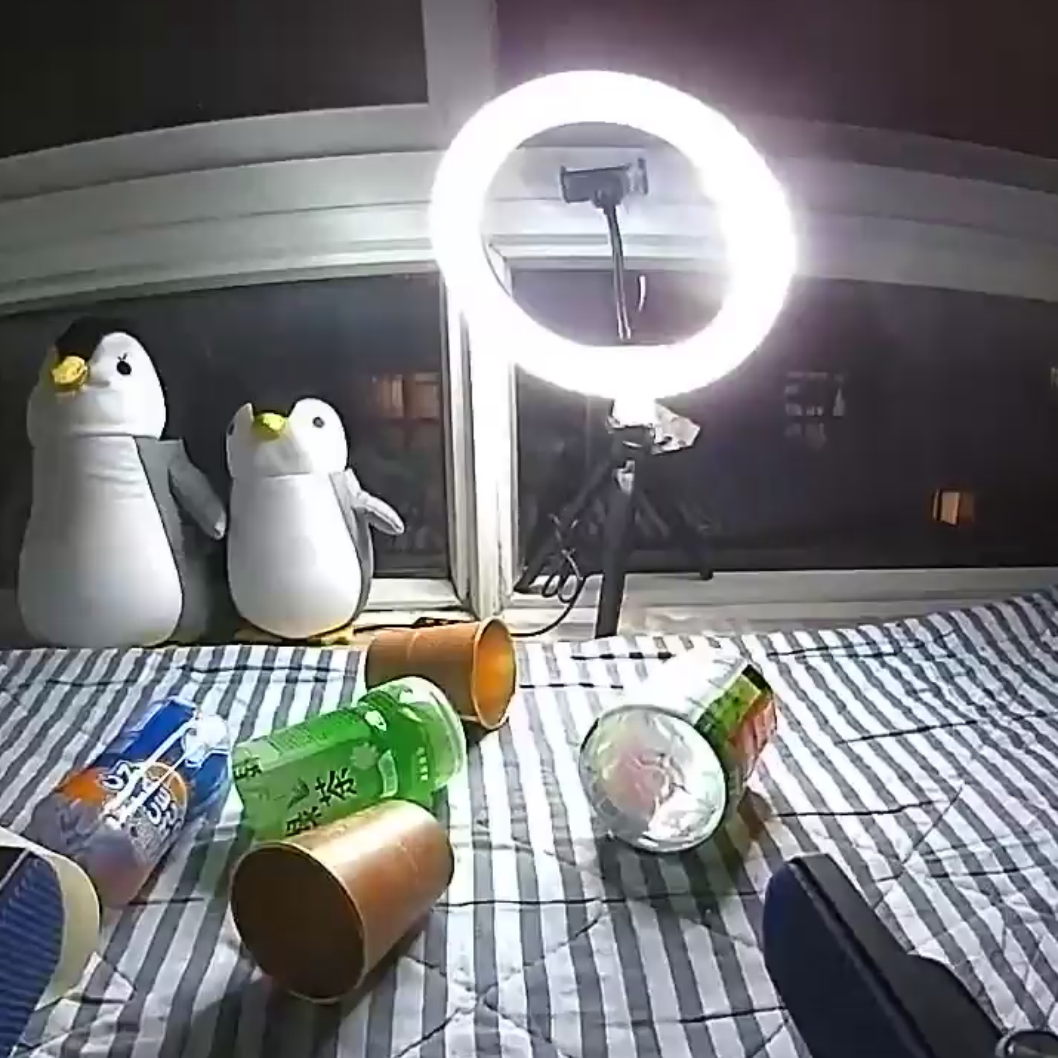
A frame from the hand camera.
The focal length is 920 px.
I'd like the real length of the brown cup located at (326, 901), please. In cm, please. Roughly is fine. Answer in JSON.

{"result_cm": 10}

